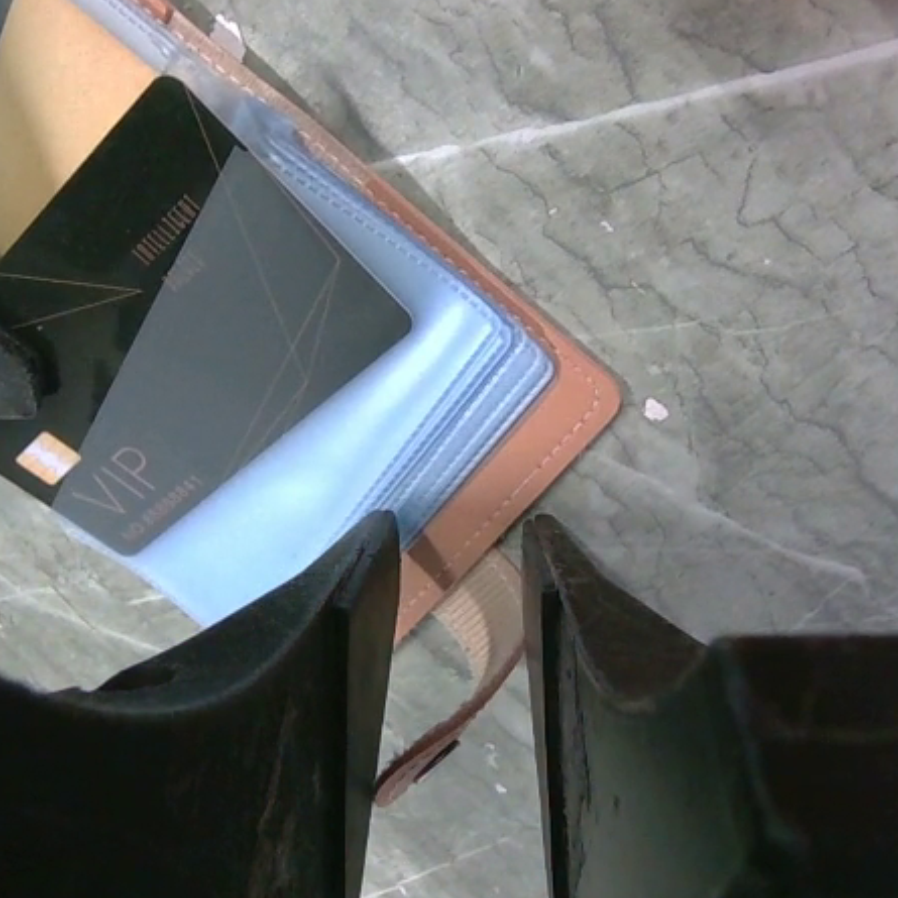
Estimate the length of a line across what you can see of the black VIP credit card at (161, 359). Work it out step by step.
Physical size ≈ 5.3 cm
Opposite edges: (31, 229), (255, 453)
Size in the image = √((255 - 31)² + (453 - 229)²) = 317 px
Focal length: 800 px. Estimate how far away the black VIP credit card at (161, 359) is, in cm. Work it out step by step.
Distance from the camera = focal length × physical size / size in the image = 800 × 5.3 / 317 = 13.4 cm
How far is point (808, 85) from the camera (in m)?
0.12
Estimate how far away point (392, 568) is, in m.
0.14
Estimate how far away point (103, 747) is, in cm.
4.1
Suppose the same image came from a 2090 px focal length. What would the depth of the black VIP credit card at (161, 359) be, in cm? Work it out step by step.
Distance from the camera = focal length × physical size / size in the image = 2090 × 5.3 / 317 = 34.9 cm
